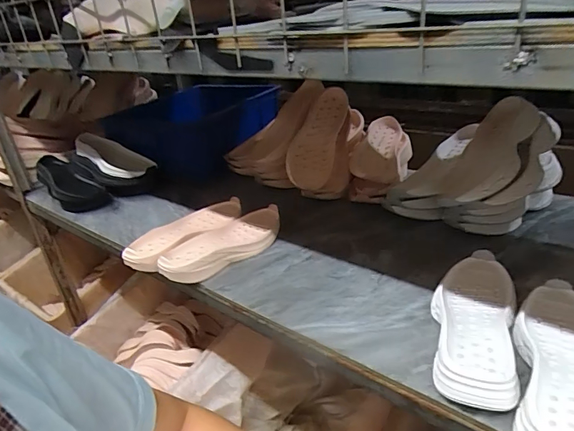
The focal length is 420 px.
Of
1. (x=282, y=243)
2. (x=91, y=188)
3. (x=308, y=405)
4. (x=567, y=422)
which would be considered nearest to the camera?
(x=567, y=422)

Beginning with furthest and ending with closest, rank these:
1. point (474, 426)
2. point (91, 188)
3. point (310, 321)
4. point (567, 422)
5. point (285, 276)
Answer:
point (91, 188), point (285, 276), point (310, 321), point (474, 426), point (567, 422)

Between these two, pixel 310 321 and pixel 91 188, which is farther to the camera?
pixel 91 188

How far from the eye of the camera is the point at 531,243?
0.78 meters

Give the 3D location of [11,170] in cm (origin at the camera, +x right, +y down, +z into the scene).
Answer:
(-80.0, -13.2, 123.5)

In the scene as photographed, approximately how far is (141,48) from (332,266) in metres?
0.46

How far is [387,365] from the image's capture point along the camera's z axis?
0.54m

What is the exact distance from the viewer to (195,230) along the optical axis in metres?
0.89

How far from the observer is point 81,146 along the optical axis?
119.1 centimetres

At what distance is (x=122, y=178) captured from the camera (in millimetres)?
1109

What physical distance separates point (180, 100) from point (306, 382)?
41.48 inches

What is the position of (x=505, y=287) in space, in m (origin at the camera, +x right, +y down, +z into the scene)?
(0.322, 0.106, 0.625)

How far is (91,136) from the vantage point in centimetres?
125.3

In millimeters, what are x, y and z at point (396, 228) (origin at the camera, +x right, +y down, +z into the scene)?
(221, 27, 858)

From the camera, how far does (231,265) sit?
787 millimetres

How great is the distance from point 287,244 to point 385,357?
1.105ft

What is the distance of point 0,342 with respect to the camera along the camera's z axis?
215 millimetres

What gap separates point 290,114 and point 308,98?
0.258 ft

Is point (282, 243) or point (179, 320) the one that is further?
point (179, 320)

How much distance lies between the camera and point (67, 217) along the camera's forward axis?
1.09 m

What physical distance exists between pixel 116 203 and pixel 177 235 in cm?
33.8

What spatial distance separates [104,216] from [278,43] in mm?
804

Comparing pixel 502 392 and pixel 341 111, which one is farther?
pixel 341 111
